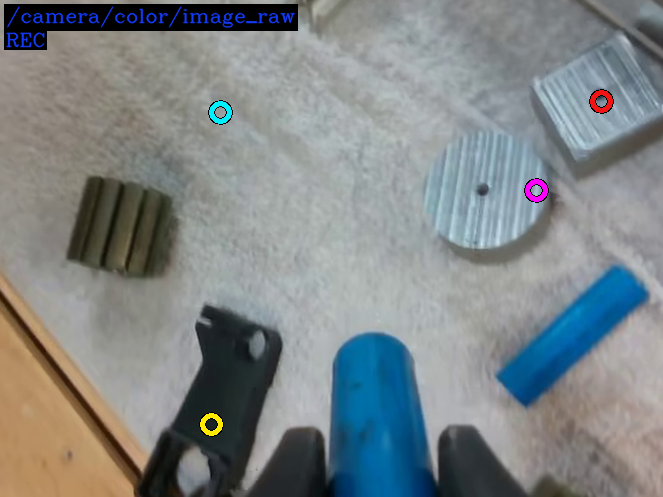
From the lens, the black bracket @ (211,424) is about 32 cm away.
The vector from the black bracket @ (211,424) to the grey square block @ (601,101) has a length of 21 cm.
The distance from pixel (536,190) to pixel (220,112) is 17 cm.
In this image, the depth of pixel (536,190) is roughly 28 cm.
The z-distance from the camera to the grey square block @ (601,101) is 28 cm.
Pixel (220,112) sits 37 cm from the camera.
